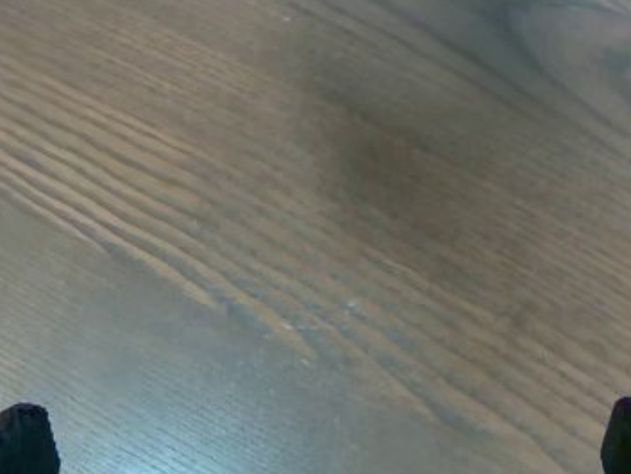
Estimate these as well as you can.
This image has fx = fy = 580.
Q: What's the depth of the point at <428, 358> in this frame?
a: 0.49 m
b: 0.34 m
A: b: 0.34 m
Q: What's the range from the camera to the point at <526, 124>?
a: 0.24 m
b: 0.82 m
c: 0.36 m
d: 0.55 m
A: c: 0.36 m
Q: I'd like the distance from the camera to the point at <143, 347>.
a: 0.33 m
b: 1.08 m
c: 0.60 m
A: a: 0.33 m
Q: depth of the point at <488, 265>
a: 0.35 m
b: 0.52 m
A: a: 0.35 m
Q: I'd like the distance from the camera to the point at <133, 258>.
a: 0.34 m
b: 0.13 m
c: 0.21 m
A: a: 0.34 m
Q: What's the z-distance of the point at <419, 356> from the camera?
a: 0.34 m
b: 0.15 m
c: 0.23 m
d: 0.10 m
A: a: 0.34 m
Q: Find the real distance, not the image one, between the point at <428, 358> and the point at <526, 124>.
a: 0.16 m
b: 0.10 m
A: a: 0.16 m
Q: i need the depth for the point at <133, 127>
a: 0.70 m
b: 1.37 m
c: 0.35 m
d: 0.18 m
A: c: 0.35 m
